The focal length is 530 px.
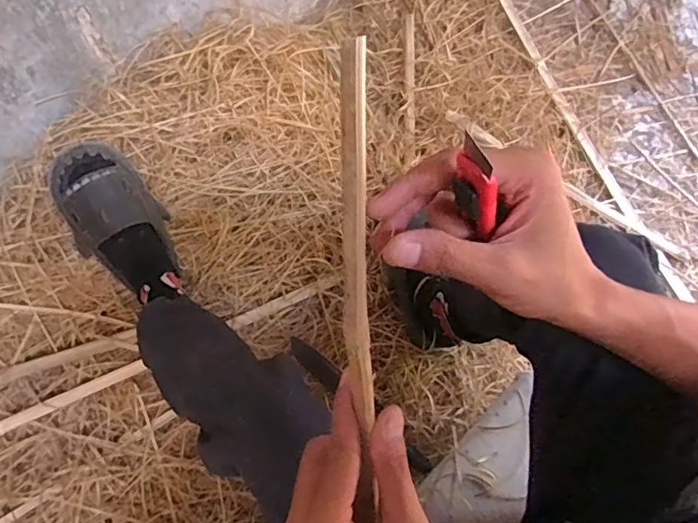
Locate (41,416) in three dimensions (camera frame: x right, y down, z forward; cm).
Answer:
(-48.3, 24.2, 81.7)

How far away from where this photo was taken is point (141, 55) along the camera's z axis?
0.860 meters

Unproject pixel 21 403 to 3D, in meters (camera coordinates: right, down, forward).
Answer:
(-0.525, 0.228, 0.832)

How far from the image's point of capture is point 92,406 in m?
0.840

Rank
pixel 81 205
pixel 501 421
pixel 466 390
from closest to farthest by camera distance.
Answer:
pixel 501 421 → pixel 81 205 → pixel 466 390

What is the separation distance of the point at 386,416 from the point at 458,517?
42.9 cm

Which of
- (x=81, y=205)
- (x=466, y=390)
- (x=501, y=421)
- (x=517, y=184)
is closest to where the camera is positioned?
(x=517, y=184)

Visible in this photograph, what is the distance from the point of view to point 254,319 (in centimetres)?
89.2

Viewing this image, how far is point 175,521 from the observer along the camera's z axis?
79.4cm

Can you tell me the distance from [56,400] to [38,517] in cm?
17.0

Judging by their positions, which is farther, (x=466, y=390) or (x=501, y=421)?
(x=466, y=390)

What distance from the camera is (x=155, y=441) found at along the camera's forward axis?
0.829 metres

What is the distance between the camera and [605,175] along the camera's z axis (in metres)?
1.021

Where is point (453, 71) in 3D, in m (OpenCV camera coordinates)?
(0.214, -0.392, 1.080)

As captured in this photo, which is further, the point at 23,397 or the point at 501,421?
the point at 23,397

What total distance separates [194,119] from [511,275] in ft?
2.423

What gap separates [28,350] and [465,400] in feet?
2.358

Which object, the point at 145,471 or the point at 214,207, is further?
the point at 214,207

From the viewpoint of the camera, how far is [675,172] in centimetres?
103.1

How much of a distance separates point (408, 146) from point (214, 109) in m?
0.355

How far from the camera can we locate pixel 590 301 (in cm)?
30.3

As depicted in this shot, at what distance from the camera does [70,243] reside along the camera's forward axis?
860 millimetres

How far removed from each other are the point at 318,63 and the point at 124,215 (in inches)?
18.11
